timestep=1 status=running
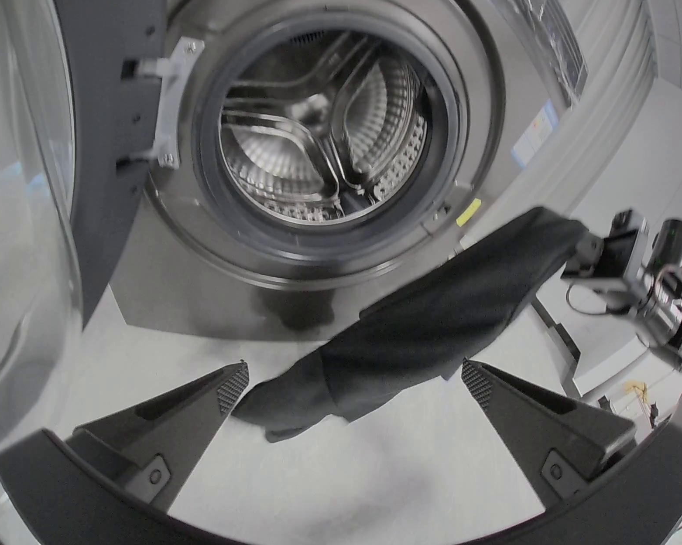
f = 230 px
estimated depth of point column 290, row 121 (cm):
42.2
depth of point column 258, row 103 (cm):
37.8
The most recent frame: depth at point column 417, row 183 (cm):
32.4
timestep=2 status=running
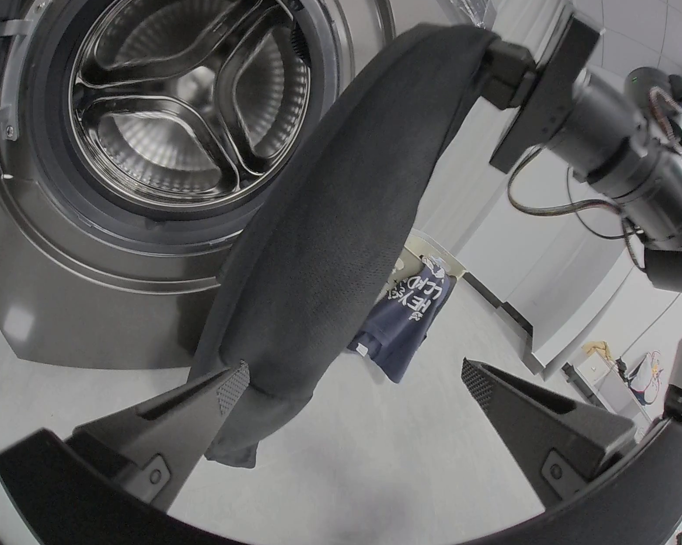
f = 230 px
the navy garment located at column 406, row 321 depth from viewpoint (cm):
58.8
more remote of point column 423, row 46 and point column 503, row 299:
point column 503, row 299
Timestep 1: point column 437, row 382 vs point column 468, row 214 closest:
point column 468, row 214
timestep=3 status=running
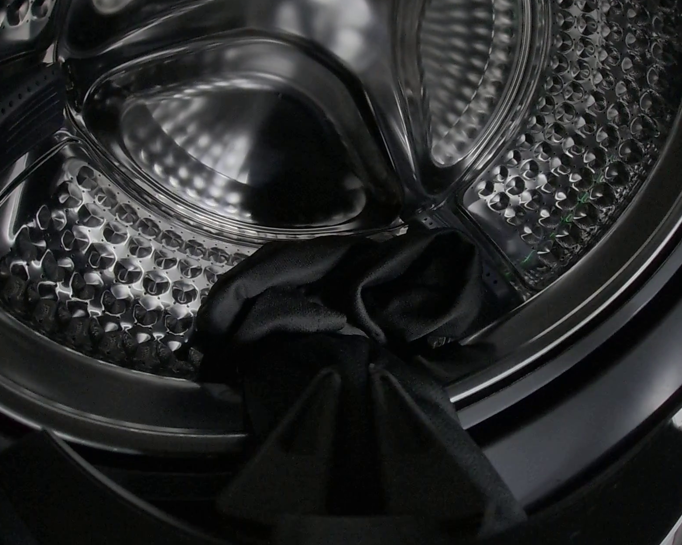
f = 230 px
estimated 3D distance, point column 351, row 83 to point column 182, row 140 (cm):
16.7
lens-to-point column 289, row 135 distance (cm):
18.9
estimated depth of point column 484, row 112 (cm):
21.1
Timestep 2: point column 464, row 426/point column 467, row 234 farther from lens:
point column 467, row 234
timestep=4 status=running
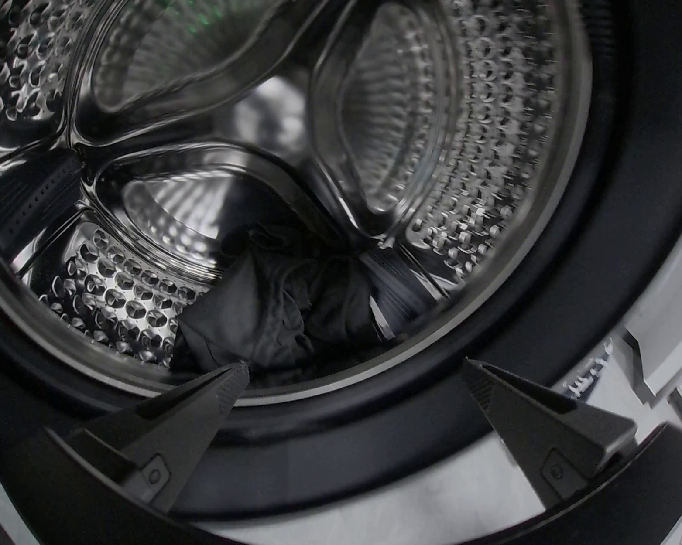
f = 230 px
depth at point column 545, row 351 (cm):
9.7
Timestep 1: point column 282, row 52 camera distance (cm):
31.6
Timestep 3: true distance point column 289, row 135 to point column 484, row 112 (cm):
24.2
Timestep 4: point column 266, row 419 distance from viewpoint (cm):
12.9
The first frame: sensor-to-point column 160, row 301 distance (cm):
33.2
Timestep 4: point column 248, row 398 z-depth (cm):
13.4
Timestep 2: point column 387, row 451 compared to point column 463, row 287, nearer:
point column 387, row 451
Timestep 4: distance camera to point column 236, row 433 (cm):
11.7
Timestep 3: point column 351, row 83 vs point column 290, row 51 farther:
point column 351, row 83
